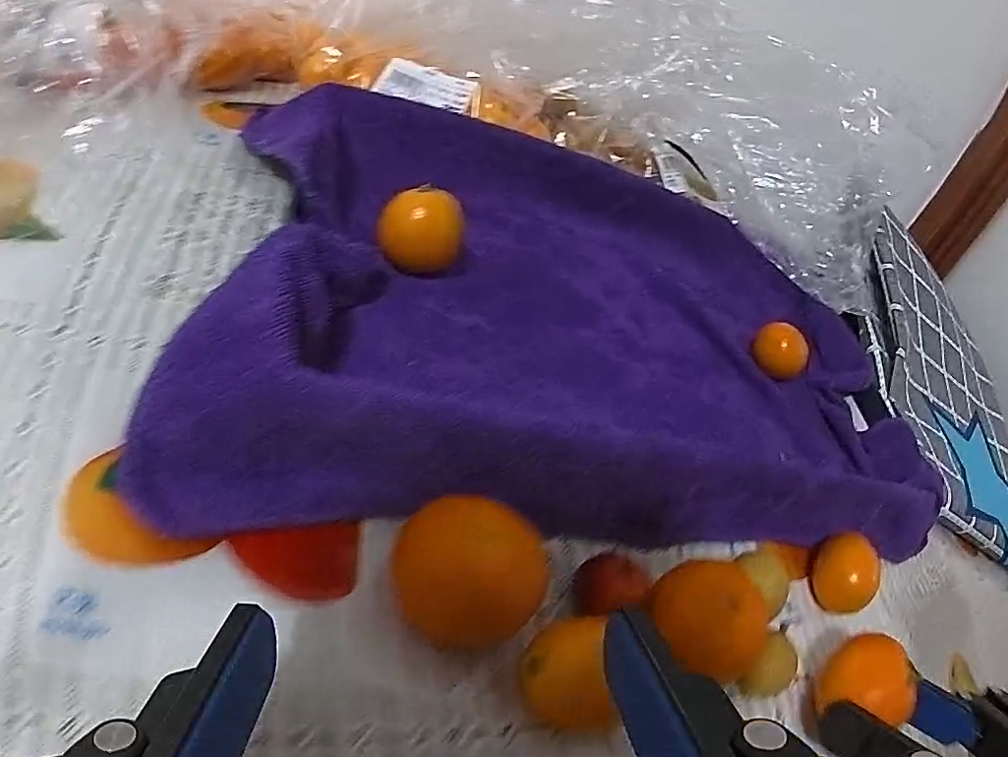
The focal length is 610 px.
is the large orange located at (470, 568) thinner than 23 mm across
no
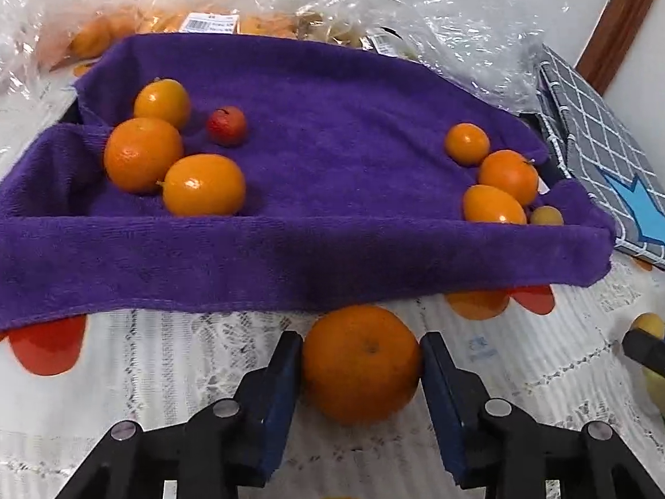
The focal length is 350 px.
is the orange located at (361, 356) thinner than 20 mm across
no
